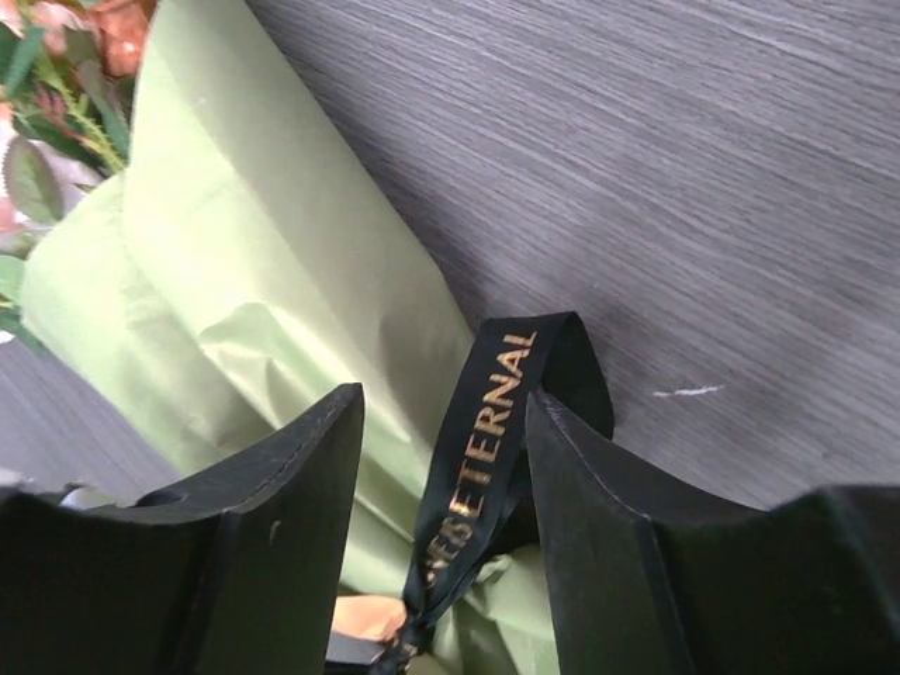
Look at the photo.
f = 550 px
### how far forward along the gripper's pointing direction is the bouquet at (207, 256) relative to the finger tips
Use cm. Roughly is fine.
6 cm

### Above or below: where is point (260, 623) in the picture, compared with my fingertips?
below

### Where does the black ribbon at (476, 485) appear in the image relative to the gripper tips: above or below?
below

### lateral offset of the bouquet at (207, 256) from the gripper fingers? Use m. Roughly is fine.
0.08 m to the left

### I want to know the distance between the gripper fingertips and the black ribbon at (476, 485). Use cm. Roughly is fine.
3 cm

